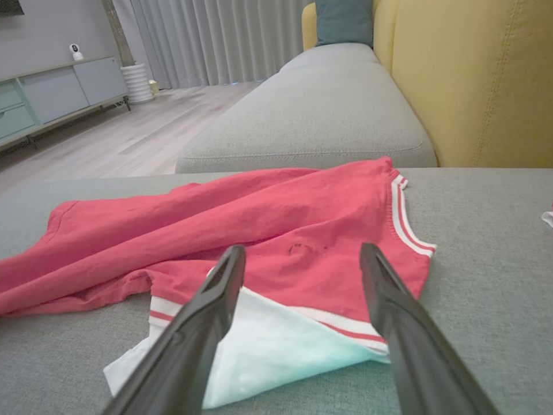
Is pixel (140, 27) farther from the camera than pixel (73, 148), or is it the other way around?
Pixel (140, 27) is more distant.

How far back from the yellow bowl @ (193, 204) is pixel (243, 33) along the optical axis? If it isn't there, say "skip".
skip

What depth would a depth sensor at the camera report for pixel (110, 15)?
That's 3.0 m.

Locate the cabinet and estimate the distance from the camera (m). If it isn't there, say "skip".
(4, 104), 1.9 m

